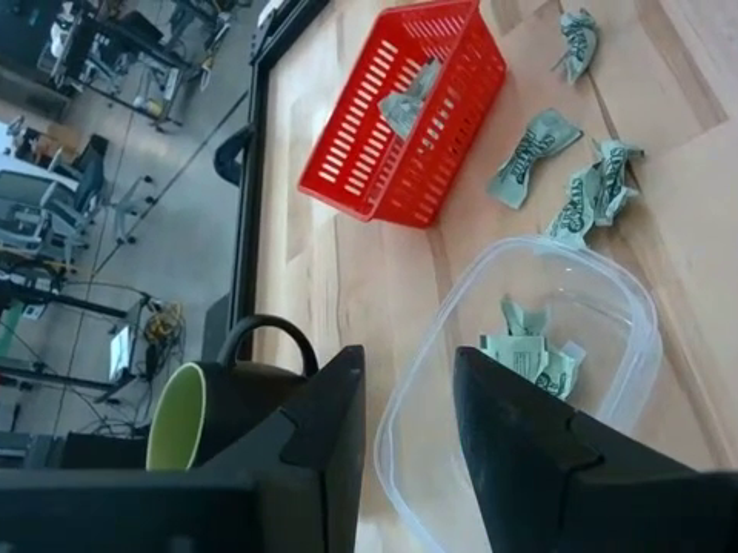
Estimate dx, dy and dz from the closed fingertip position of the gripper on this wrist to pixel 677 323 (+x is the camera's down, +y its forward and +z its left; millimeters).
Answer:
(0, 105, -124)

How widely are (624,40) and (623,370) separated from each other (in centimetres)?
18.5

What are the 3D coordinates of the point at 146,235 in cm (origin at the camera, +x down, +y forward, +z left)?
(-31.4, 383.1, 172.0)

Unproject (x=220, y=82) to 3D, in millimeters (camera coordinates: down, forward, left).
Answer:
(-1416, 3618, 1082)

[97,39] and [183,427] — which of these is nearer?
[183,427]

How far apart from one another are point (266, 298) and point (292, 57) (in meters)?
0.322

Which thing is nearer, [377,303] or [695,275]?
[695,275]

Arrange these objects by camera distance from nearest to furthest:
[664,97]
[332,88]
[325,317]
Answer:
[664,97] → [325,317] → [332,88]

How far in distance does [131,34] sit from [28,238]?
70.93 inches

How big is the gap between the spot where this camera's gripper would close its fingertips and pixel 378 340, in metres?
0.245

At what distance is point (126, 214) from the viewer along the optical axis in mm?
4238

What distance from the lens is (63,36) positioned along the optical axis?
324.1cm

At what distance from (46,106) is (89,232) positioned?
3.989ft

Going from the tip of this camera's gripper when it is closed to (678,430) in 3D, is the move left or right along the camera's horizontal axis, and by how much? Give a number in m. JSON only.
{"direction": "right", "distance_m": 0.117}

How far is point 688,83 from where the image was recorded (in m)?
0.243

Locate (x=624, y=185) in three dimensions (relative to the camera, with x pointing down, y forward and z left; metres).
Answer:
(-0.045, 0.245, -0.126)

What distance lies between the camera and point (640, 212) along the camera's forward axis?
9.50 inches

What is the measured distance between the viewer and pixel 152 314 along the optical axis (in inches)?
120.73

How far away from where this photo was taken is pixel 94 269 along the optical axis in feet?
13.953

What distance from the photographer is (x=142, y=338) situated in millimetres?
3032

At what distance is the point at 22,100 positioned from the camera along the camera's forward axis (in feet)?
13.990

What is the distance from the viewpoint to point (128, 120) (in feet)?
14.430

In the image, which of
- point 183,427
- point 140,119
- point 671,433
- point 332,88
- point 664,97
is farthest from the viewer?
point 140,119

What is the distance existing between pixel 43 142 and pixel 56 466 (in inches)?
126.69

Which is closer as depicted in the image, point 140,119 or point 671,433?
point 671,433

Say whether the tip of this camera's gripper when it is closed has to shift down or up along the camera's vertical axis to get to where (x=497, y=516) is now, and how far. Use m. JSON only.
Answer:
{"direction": "down", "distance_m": 0.019}

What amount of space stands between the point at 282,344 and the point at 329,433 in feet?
1.267
